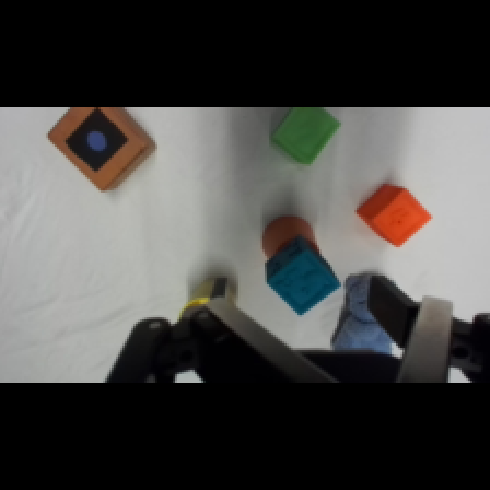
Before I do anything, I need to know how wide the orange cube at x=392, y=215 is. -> ~7.4 cm.
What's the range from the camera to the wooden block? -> ~31.8 cm.
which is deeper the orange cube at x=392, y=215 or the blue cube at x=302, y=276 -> The orange cube.
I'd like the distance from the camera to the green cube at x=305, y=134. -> ~29.8 cm.
